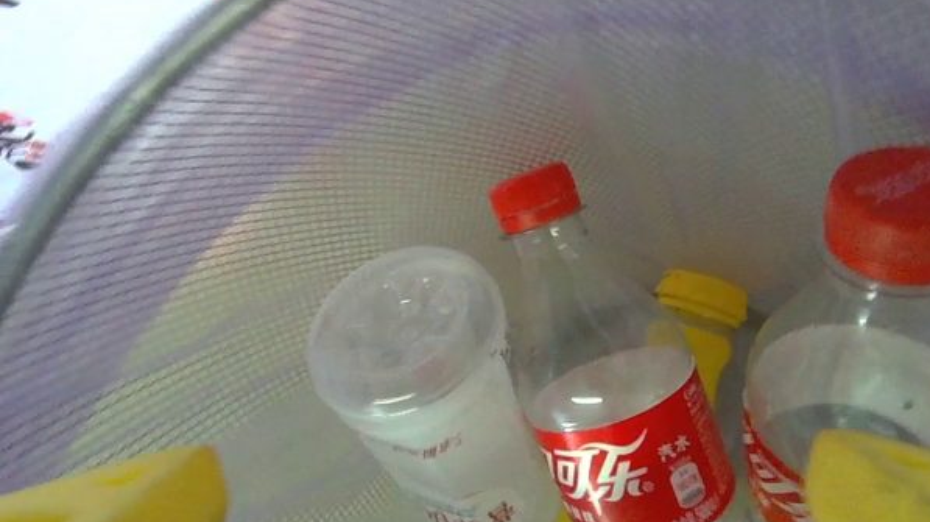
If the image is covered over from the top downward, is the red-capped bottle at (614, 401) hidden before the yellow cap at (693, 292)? no
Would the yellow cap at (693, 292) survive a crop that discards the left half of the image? yes
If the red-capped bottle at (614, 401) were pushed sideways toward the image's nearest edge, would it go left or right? right
